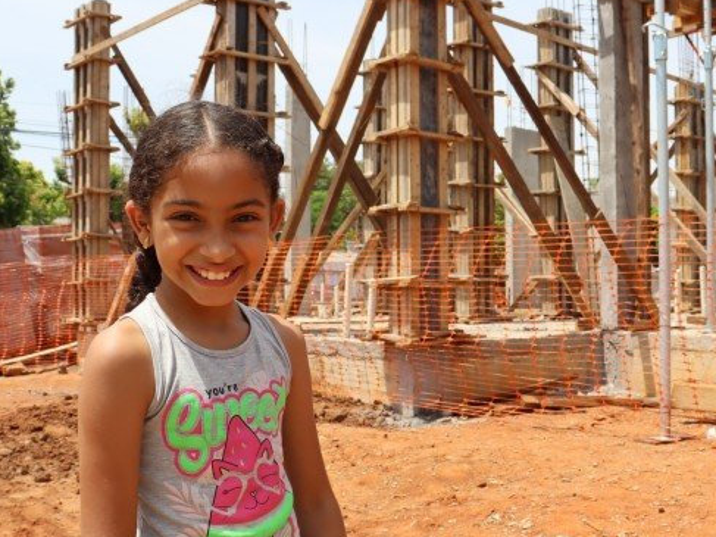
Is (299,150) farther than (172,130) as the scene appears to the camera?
Yes

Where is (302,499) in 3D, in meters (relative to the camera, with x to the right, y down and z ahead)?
(-0.13, 0.53, 1.95)

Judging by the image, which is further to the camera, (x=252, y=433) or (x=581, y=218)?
(x=581, y=218)

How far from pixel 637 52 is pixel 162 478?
1066 centimetres

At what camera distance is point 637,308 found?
35.2 ft

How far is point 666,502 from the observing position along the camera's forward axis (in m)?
5.55

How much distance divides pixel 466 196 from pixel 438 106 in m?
6.20

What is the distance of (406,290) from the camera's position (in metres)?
9.67

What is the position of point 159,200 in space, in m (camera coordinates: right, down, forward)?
(-0.39, -0.14, 1.75)

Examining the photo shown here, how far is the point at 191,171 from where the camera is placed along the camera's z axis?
1709 mm

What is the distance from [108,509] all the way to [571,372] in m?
10.1

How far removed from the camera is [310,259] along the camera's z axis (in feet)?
38.2

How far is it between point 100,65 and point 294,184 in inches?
211

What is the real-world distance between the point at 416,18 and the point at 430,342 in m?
3.75

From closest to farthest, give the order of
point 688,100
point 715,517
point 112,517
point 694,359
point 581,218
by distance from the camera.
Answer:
point 112,517
point 715,517
point 694,359
point 581,218
point 688,100

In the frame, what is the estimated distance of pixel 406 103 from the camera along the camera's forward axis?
980 cm

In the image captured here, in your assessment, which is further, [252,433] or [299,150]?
[299,150]

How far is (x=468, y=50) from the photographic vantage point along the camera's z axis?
1566cm

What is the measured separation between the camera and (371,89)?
10946 mm

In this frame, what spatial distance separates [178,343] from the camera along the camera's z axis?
67.1 inches

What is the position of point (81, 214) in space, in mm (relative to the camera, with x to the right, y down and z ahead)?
(-5545, -1093, 17757)

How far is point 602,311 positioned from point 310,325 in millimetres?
5057

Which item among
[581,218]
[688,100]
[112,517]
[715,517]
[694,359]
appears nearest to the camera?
[112,517]
